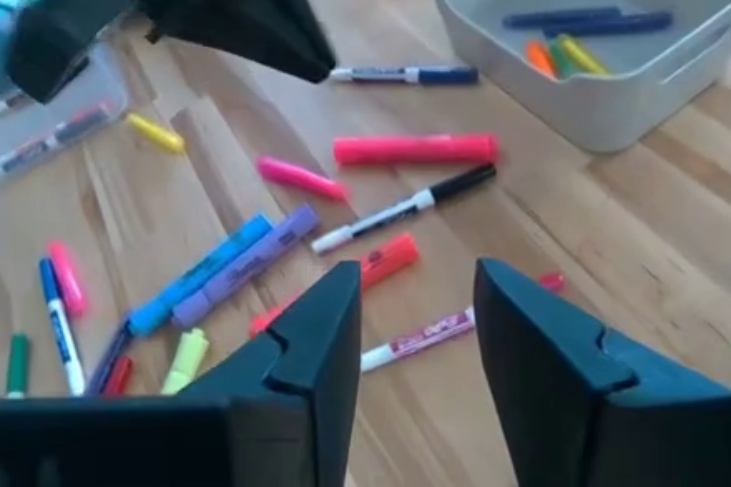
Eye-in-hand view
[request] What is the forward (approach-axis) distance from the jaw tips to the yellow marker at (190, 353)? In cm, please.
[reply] 19.0 centimetres
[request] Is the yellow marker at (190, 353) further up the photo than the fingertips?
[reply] no
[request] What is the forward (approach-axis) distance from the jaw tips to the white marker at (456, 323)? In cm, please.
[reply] 17.6 centimetres
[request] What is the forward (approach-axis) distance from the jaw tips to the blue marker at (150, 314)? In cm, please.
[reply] 21.9 centimetres
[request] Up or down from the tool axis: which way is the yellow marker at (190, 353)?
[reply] down
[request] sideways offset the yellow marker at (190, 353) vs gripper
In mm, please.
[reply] left: 129 millimetres
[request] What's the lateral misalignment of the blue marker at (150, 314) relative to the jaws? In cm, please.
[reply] left: 16.4 centimetres
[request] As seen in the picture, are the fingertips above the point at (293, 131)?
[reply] no
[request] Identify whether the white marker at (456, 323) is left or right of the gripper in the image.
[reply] right
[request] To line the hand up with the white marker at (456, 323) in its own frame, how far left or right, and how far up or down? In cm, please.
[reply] right: 3.9 centimetres / down: 13.2 centimetres
